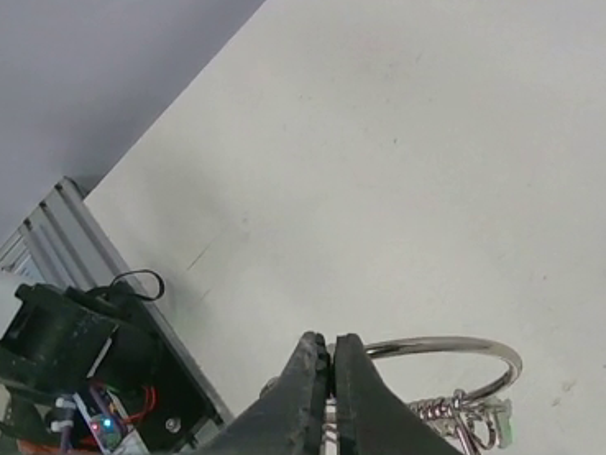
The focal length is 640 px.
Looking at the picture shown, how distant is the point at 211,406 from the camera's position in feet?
1.83

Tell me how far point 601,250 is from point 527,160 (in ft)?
0.33

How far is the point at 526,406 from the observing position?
426 millimetres

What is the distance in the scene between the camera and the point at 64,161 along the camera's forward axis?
81.3cm

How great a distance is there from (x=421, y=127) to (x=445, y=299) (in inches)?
6.70

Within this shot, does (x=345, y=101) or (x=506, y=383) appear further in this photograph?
(x=345, y=101)

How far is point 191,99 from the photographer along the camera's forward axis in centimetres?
76.3

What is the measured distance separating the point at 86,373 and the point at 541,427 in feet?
1.15

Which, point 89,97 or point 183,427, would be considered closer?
point 183,427

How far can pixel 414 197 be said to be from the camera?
54.9 cm

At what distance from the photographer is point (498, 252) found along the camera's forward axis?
0.49 meters

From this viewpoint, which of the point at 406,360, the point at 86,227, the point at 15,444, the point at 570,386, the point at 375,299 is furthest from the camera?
the point at 86,227

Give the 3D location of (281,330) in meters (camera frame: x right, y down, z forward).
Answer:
(-0.018, 0.091, 0.557)

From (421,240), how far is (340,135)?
0.15 metres

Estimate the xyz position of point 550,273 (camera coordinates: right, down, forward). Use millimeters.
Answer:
(183, 34, 460)

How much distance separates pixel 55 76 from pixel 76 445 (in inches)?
16.11

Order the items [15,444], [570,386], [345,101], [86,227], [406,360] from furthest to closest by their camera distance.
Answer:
[86,227] → [15,444] → [345,101] → [406,360] → [570,386]

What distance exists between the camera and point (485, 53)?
1.902 ft

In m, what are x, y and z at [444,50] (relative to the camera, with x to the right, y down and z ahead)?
(0.133, -0.166, 0.606)

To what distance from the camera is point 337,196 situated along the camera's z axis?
591mm

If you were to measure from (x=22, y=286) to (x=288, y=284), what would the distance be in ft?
0.71

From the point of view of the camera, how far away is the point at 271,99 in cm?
69.4

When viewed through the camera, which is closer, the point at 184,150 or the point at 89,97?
the point at 184,150
